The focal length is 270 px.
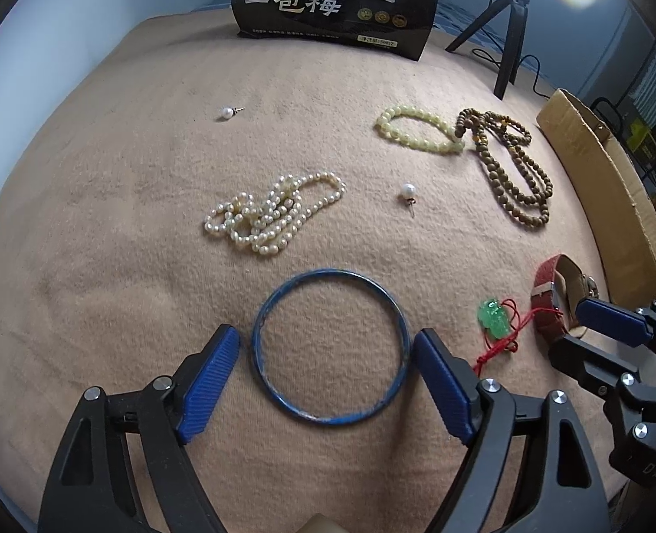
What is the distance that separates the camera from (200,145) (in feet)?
0.475

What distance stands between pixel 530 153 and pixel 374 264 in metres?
0.216

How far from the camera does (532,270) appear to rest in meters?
0.135

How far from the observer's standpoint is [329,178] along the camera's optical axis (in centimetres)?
14.2

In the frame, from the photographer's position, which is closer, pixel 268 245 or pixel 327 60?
pixel 268 245

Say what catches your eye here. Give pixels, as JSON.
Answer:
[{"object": "pearl necklace", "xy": [274, 211]}, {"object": "blue bangle", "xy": [331, 272]}]

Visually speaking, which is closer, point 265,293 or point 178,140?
point 265,293

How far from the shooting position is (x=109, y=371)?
92 millimetres

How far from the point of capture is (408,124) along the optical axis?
17.2cm

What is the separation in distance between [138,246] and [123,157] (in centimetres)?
8.3

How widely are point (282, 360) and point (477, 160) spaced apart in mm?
187

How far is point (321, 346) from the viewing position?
0.111 meters

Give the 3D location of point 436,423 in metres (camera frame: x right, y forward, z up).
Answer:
(0.050, 0.101, -0.073)

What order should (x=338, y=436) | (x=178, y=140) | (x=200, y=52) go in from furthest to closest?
(x=200, y=52) > (x=178, y=140) > (x=338, y=436)

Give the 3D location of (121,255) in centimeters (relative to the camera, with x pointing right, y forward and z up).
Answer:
(-11.1, 11.3, 0.5)

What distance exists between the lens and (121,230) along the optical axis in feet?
0.387

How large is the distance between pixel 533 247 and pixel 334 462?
6.87 inches

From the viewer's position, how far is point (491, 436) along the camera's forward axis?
5.1 centimetres
